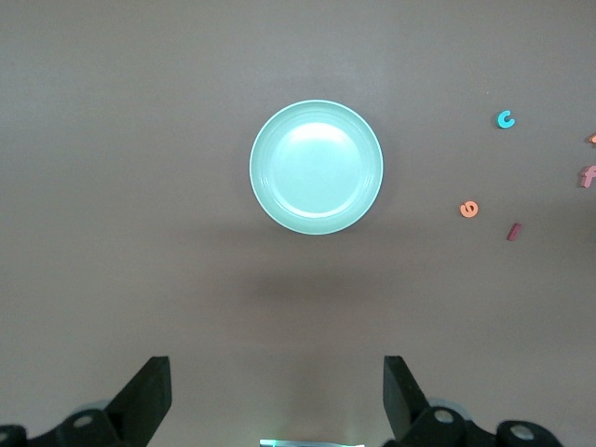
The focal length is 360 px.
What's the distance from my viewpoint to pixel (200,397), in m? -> 0.650
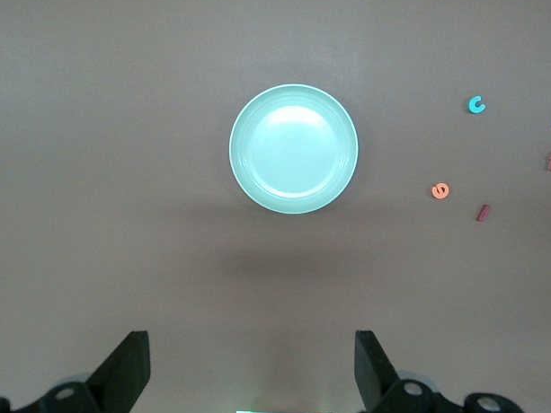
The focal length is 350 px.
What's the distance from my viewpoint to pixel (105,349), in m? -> 0.647
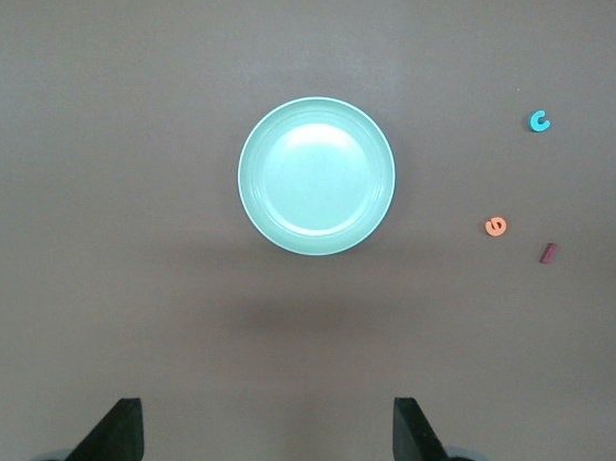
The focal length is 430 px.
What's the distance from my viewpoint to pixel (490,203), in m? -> 0.564
